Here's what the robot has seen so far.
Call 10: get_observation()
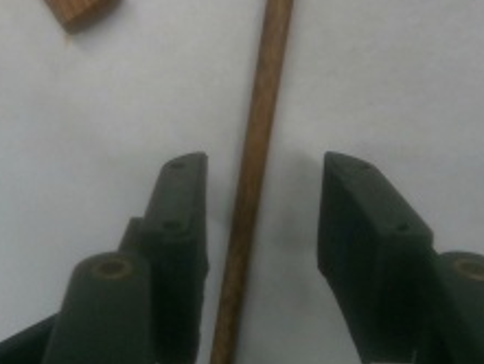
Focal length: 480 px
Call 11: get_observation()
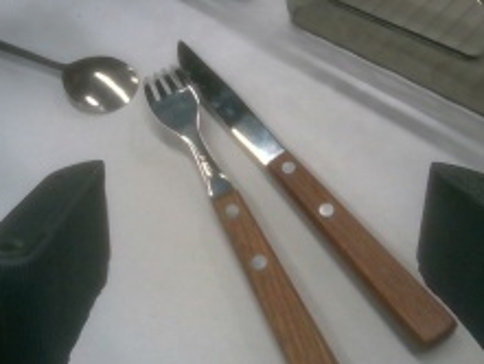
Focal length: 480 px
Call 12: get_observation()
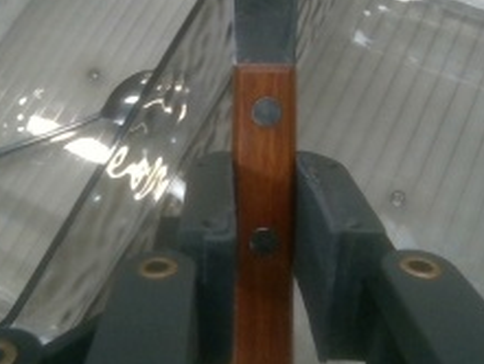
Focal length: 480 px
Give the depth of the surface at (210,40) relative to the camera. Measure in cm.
Approximately 20.6 cm.
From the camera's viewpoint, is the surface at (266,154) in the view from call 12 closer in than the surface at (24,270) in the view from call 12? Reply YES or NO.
YES.
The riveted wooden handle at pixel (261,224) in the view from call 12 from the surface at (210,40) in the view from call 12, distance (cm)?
Approximately 13.8 cm.
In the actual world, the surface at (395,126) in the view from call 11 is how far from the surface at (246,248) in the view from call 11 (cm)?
Approximately 9.1 cm.
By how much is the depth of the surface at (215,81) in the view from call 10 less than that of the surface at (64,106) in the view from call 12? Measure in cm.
15.0 cm.
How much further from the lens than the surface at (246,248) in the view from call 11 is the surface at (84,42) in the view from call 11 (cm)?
Approximately 11.1 cm.
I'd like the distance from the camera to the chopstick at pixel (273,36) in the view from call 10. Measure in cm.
Approximately 11.4 cm.
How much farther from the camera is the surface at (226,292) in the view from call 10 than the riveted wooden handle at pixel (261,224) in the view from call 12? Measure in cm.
3.2 cm.
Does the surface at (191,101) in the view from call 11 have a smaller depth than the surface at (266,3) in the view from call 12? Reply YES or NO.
NO.
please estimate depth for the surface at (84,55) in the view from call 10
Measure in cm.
Approximately 11.8 cm.
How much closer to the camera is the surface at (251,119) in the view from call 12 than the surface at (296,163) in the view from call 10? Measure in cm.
3.3 cm.
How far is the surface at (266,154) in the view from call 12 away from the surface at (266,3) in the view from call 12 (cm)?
Approximately 2.8 cm.
